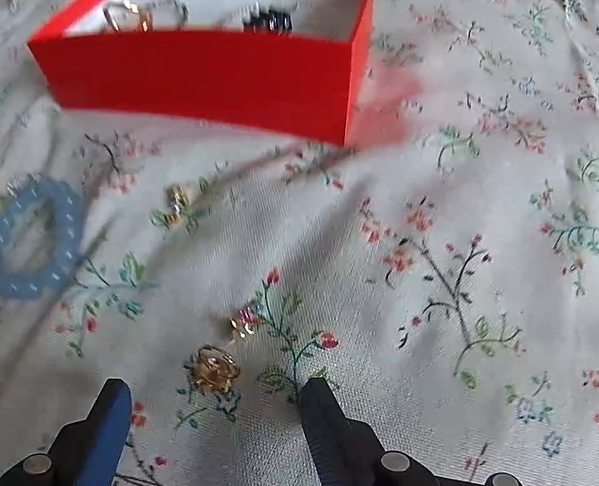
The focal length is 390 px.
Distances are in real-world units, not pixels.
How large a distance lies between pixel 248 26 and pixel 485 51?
0.17 metres

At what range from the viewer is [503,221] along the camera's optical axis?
156 millimetres

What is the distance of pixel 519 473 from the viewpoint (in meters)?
0.10

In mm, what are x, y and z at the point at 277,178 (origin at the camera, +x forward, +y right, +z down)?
(168, -9, -28)

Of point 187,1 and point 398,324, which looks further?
point 187,1

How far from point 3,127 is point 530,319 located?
30.9cm

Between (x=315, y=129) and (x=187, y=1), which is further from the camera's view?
(x=187, y=1)

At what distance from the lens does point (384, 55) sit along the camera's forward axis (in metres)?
0.23

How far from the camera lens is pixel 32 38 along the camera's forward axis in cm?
16.3

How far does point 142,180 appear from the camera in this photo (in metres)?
0.17

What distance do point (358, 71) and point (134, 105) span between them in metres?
0.12

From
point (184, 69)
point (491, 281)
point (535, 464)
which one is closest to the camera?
point (535, 464)

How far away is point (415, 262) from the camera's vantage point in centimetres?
14.6

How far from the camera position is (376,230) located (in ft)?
0.50

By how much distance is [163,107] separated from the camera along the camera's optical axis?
18.9cm

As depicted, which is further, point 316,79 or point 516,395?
point 316,79

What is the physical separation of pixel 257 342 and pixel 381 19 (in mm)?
239

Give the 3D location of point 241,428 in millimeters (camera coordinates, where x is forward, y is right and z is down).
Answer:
(116, -17, 60)

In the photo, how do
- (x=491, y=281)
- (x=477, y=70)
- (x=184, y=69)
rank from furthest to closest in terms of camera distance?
(x=477, y=70)
(x=184, y=69)
(x=491, y=281)

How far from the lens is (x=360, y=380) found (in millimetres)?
125

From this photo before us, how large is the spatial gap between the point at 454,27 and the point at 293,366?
259 millimetres

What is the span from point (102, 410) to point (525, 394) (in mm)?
141

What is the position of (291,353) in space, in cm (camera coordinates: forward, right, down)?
(13.1, -0.2, 3.8)
